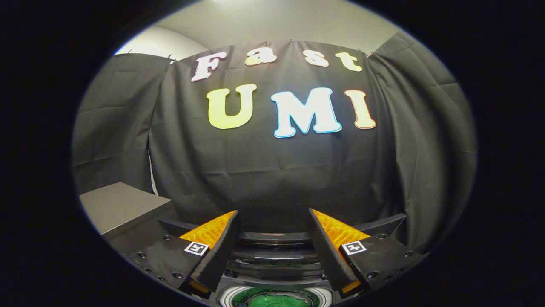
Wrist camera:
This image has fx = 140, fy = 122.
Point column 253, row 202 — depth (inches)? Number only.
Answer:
29.3
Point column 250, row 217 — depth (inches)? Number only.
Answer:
29.7
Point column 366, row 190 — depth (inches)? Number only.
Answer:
26.8
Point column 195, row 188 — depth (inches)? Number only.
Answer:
30.2
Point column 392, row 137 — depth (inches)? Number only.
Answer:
22.6
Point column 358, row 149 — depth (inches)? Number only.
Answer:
26.2
